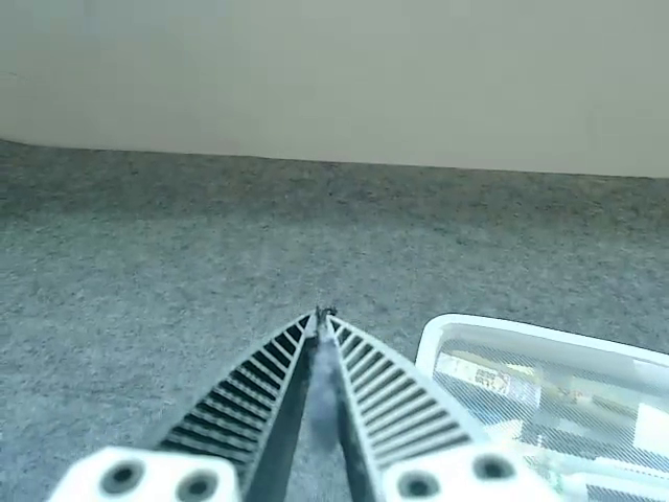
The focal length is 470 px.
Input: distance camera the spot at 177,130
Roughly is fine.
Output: 50 cm
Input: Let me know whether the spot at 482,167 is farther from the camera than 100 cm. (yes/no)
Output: no
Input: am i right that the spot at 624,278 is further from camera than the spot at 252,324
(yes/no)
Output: yes
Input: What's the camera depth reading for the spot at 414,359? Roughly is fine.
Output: 31 cm
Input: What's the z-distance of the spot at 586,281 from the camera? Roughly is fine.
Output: 37 cm
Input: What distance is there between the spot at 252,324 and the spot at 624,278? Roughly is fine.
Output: 29 cm
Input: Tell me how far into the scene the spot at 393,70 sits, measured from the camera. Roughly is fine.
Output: 44 cm
